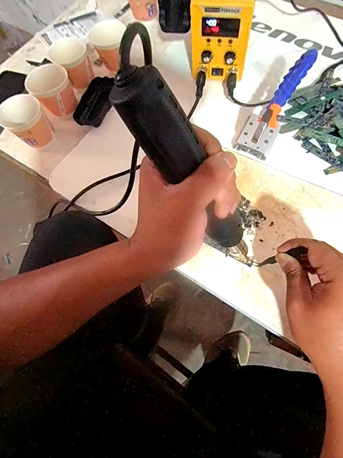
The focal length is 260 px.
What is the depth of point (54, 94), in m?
0.44
